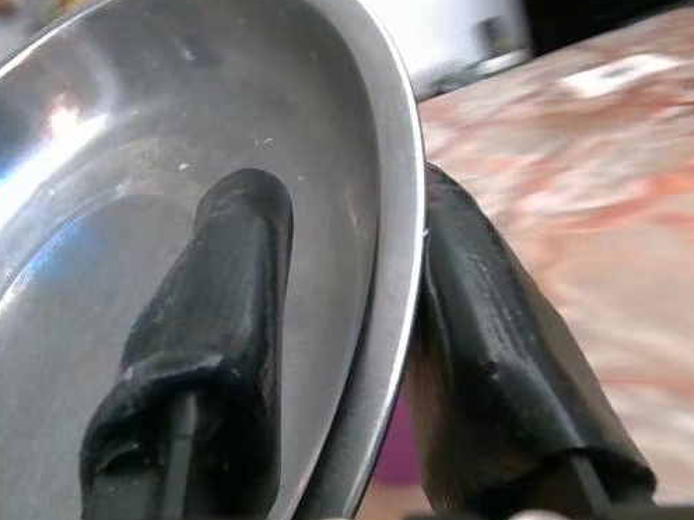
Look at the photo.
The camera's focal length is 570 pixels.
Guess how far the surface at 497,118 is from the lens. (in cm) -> about 64 cm
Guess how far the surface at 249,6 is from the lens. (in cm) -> about 13 cm
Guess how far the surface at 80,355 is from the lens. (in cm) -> about 15 cm
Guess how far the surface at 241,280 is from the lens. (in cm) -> about 7 cm
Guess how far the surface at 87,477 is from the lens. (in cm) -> about 7 cm
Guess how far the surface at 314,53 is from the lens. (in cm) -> about 12 cm
